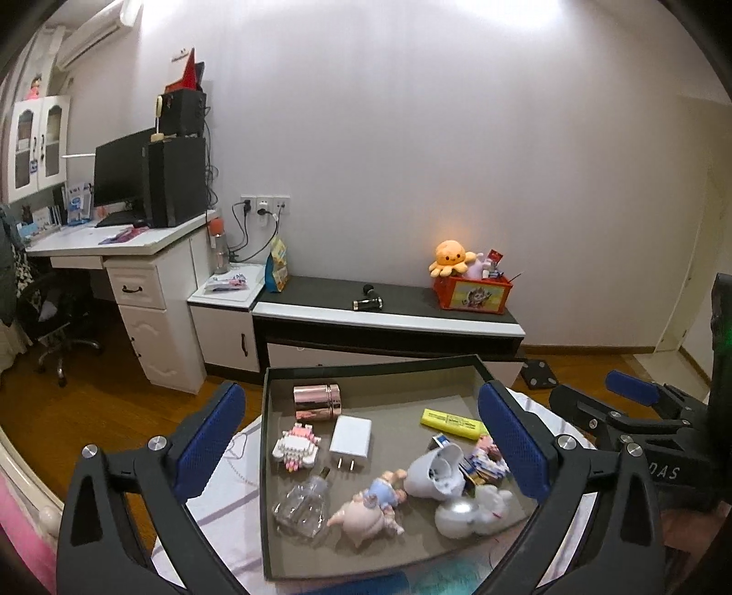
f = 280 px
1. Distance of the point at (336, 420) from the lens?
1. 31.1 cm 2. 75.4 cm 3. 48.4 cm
1
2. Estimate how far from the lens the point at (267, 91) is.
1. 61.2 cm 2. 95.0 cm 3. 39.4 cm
2
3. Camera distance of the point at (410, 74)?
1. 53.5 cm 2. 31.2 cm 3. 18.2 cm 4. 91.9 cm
4
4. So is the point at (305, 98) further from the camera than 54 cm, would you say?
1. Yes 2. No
1
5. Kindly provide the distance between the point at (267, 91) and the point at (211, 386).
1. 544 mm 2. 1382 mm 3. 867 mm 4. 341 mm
2
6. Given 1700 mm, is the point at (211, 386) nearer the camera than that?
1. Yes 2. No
1
